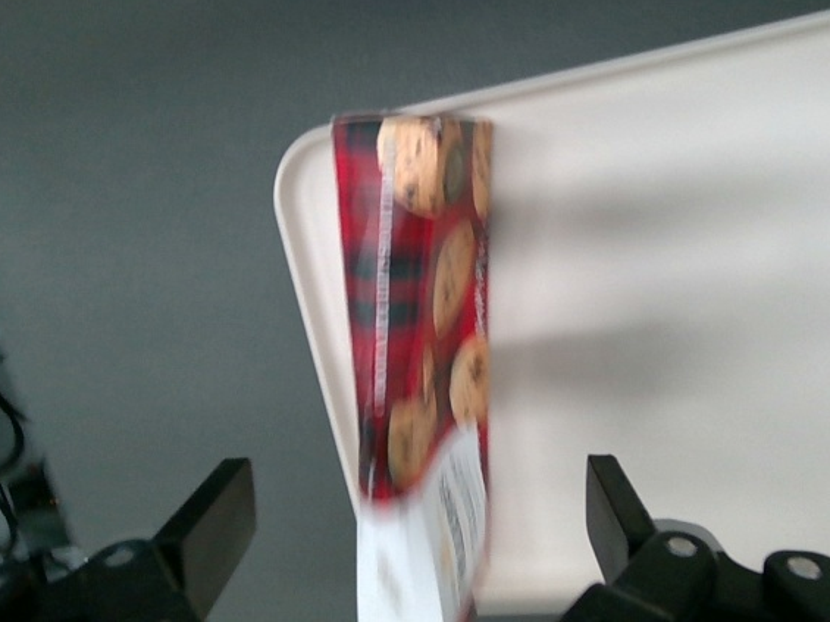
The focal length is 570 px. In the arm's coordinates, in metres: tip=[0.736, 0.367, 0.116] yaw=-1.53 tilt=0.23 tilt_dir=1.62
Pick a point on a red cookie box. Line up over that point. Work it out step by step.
Red cookie box: pixel (422, 358)
Spot straight below the gripper: (429, 436)
Gap right in the image ≈ -0.003 m
Gap up in the image ≈ 0.022 m
Image right, in the arm's axes = (cos(yaw), sin(yaw)) = (cos(-1.53), sin(-1.53)) = (0.041, -0.999)
Image up, in the arm's axes = (-sin(yaw), cos(yaw)) = (0.999, 0.041)
Move = gap right * image right + gap up * image up = -0.003 * (0.041, -0.999) + 0.022 * (0.999, 0.041) = (0.022, 0.004) m
Target = tip + move = (0.736, 0.367) + (0.022, 0.004) = (0.758, 0.371) m
Length of the move = sqrt(0.022^2 + 0.004^2) = 0.022 m
Already lined up (within 0.02 m)? 0.022 >= 0.02, so no
